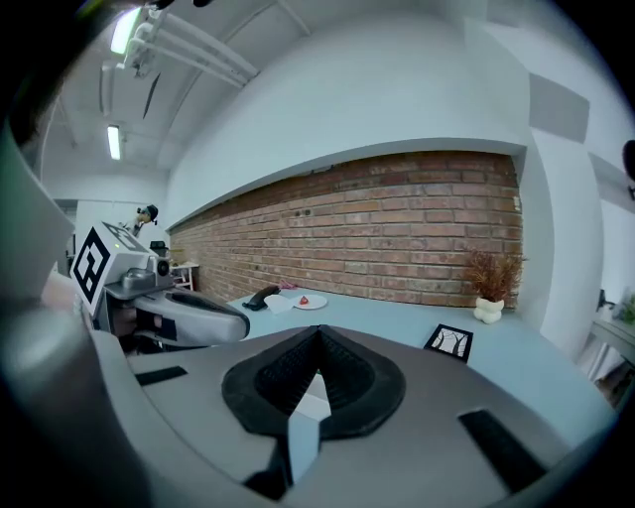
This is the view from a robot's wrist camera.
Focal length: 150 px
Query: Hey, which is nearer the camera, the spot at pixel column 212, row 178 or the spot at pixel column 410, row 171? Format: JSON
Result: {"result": "spot at pixel column 410, row 171"}
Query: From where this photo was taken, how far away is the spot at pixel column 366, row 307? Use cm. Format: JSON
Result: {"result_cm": 59.0}
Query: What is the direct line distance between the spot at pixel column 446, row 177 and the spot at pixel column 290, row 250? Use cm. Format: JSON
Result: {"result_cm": 89.1}
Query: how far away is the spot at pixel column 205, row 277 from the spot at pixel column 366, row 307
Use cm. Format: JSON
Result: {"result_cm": 196.1}
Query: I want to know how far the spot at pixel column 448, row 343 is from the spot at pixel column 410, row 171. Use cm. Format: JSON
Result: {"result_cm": 66.5}
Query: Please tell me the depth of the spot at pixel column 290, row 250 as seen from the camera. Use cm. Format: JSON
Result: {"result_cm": 90.3}
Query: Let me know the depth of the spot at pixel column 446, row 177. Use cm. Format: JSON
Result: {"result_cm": 48.5}
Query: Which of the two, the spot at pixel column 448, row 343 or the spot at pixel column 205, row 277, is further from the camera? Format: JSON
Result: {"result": "spot at pixel column 205, row 277"}
